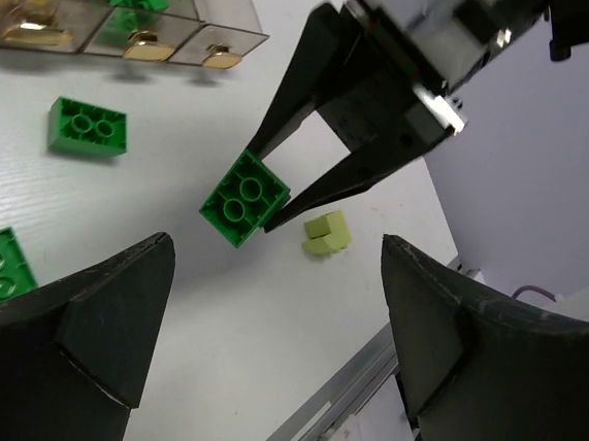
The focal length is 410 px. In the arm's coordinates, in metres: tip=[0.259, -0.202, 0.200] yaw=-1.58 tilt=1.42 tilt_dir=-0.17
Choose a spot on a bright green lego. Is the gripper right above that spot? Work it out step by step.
Bright green lego: pixel (249, 196)
Going straight down, the gripper lands at: (77, 309)
Offset right in the picture: about 0.030 m
Offset up in the picture: about 0.047 m
Picture right, in the arm's axes = (cos(yaw), sin(yaw)) = (cos(-1.58), sin(-1.58)) = (-0.009, -1.000)
Picture up, in the arm's axes = (-sin(yaw), cos(yaw)) = (1.000, -0.009)
Move = offset right * picture right + offset up * picture up = 0.030 * (-0.009, -1.000) + 0.047 * (1.000, -0.009) = (0.047, -0.030) m
New position = tip + move = (0.259, -0.202) + (0.047, -0.030) = (0.306, -0.232) m
Length of the move = sqrt(0.047^2 + (-0.030)^2) = 0.056 m
Lined up (within 0.02 m)? 0.056 >= 0.02, so no
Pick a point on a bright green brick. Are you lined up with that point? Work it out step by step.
Bright green brick: pixel (86, 129)
Going straight down, the gripper lands at: (77, 309)
Offset right in the picture: about -0.029 m (measured in the arm's xy plane; from this camera angle, the point appears right of the landing spot)
Offset up in the picture: about 0.120 m
Picture right, in the arm's axes = (cos(yaw), sin(yaw)) = (cos(-1.58), sin(-1.58)) = (-0.009, -1.000)
Picture up, in the arm's axes = (-sin(yaw), cos(yaw)) = (1.000, -0.009)
Move = offset right * picture right + offset up * picture up = -0.029 * (-0.009, -1.000) + 0.120 * (1.000, -0.009) = (0.120, 0.028) m
New position = tip + move = (0.259, -0.202) + (0.120, 0.028) = (0.379, -0.174) m
Length of the move = sqrt(0.120^2 + 0.028^2) = 0.123 m
Lined up (within 0.02 m)? 0.123 >= 0.02, so no
